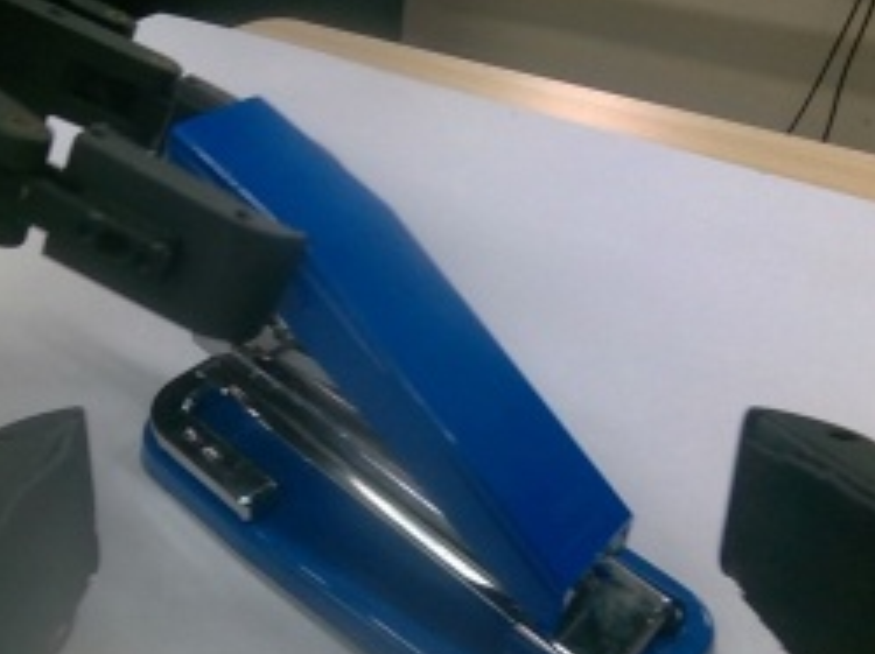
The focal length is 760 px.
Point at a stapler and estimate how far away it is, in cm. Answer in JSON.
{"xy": [379, 403], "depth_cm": 13.6}
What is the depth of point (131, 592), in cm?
16.5
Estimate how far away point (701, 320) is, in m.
0.23
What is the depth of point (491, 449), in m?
0.13
